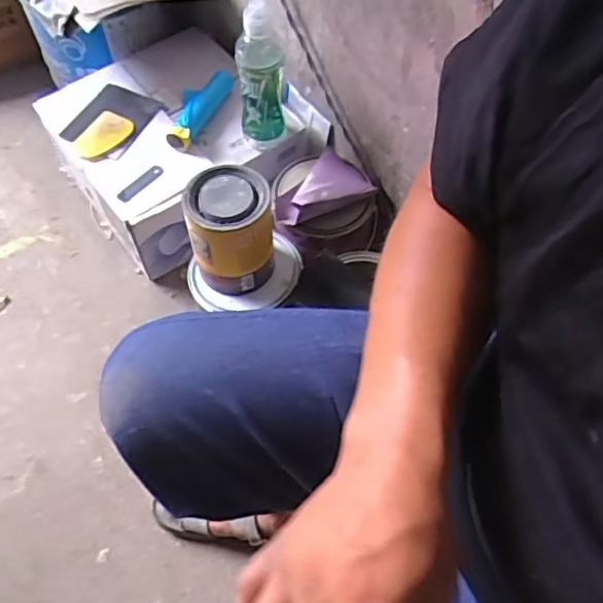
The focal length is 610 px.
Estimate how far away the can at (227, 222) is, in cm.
79.7
